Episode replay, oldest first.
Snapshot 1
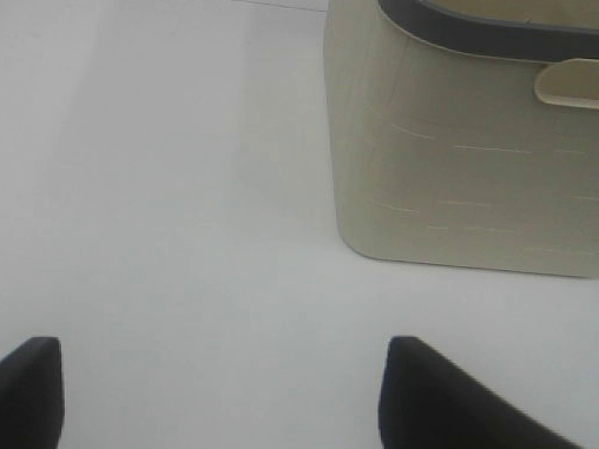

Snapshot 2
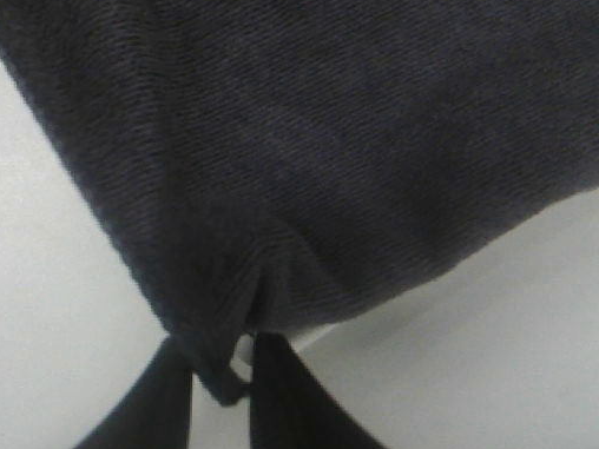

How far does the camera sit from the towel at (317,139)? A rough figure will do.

about 131 millimeters

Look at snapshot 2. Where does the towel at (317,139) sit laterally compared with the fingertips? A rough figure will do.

right by 22 millimeters

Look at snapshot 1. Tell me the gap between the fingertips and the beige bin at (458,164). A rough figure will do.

about 290 millimeters

